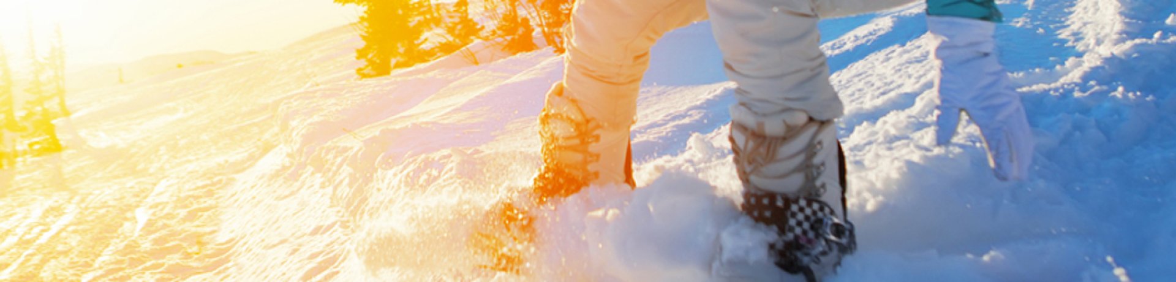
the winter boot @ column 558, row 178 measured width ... 0.10 m
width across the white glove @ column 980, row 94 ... 0.13 m
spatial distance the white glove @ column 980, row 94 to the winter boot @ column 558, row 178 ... 0.73 m
